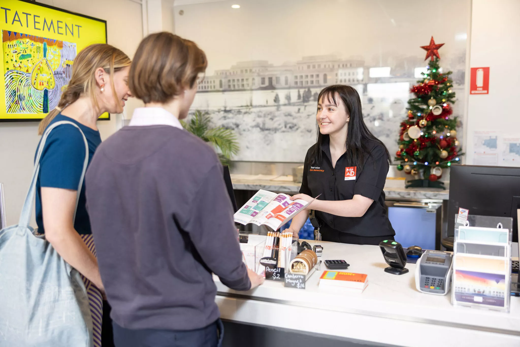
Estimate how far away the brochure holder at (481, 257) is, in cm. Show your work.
Opposite edges: (483, 215), (480, 307)
True span ≈ 30.2 cm
Apparent span = sqrt((483 - 480)^2 + (307 - 215)^2) = 92 px
Focal length ≈ 430 px
Distance = focal length * true span / apparent span = 430 * 30.2 / 92 = 141.2 cm
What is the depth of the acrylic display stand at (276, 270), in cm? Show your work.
Opposite edges: (293, 238), (272, 280)
True span ≈ 18.2 cm
Apparent span = sqrt((293 - 272)^2 + (280 - 238)^2) = 47 px
Distance = focal length * true span / apparent span = 430 * 18.2 / 47 = 166.5 cm
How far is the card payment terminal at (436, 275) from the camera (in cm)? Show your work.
Opposite edges: (433, 250), (433, 294)
True span ≈ 15.5 cm
Apparent span = 294 - 250 = 44 px
Distance = focal length * true span / apparent span = 430 * 15.5 / 44 = 151.5 cm
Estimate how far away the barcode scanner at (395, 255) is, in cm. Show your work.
Opposite edges: (390, 239), (397, 274)
True span ≈ 14.5 cm
Apparent span = sqrt((397 - 390)^2 + (274 - 239)^2) = 36 px
Distance = focal length * true span / apparent span = 430 * 14.5 / 36 = 173.2 cm
